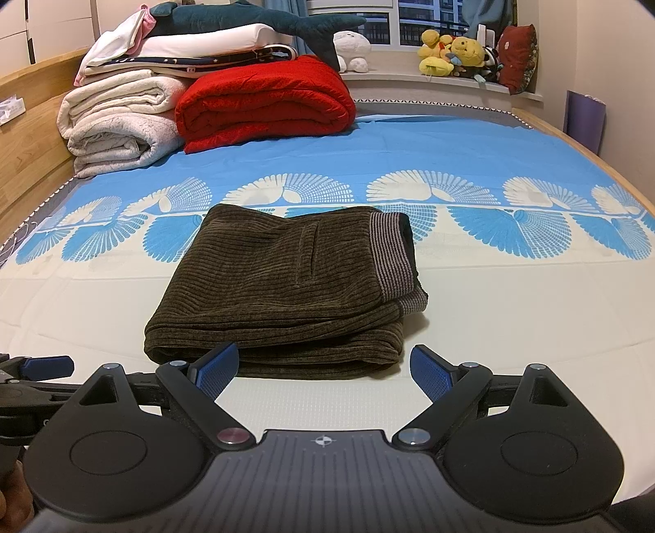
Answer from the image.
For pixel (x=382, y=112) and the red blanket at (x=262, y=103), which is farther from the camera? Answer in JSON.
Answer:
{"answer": "pixel (x=382, y=112)"}
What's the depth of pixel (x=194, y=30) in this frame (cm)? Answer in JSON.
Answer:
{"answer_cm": 80.0}
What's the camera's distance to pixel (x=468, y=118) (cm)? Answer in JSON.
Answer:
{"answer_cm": 102.8}
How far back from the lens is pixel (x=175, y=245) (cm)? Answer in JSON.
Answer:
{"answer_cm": 51.9}
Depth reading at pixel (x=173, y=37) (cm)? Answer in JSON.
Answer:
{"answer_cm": 77.4}
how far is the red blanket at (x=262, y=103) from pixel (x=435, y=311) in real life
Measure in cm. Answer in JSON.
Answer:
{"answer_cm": 78.9}
